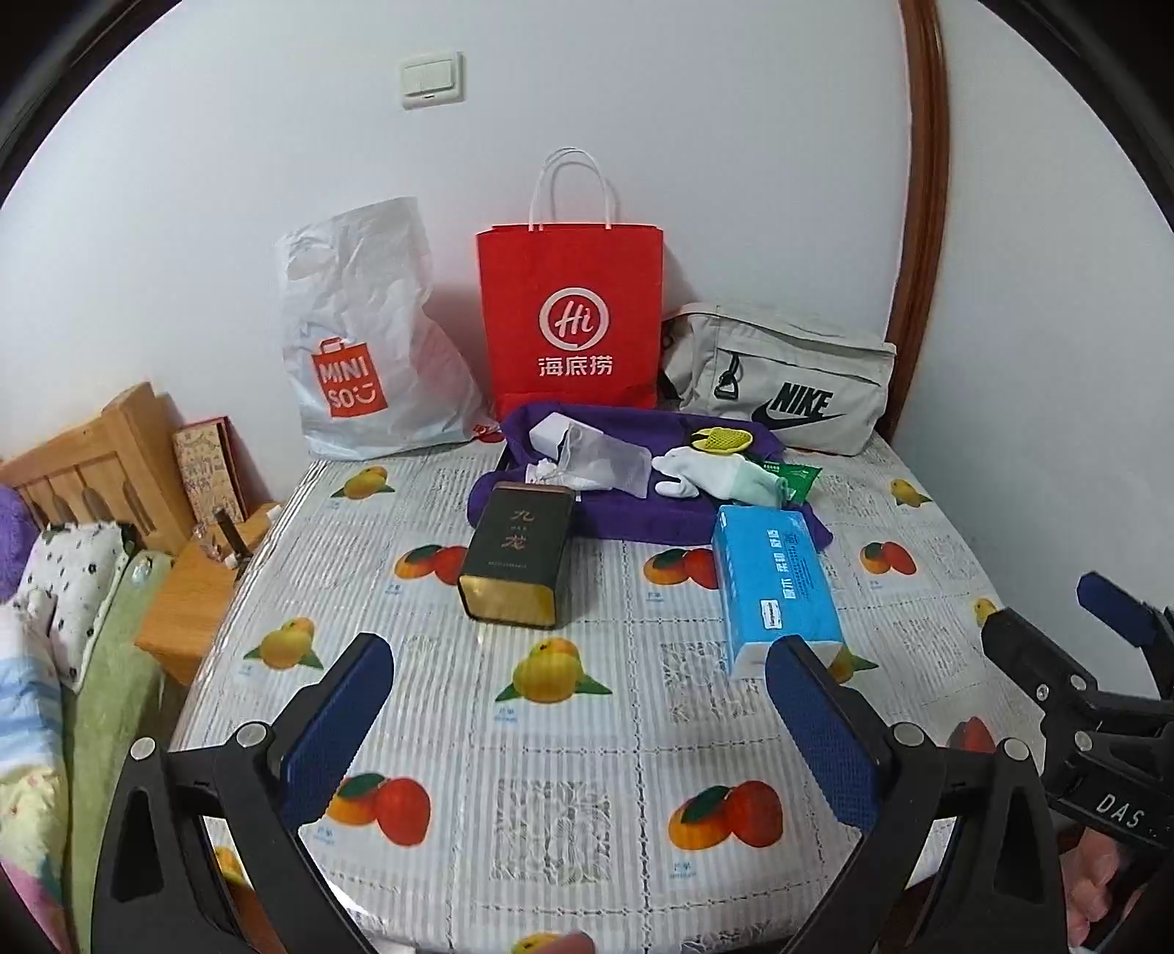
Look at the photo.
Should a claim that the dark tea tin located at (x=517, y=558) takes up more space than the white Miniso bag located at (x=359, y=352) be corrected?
Yes.
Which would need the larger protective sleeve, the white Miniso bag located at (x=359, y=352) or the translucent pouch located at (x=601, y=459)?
The white Miniso bag.
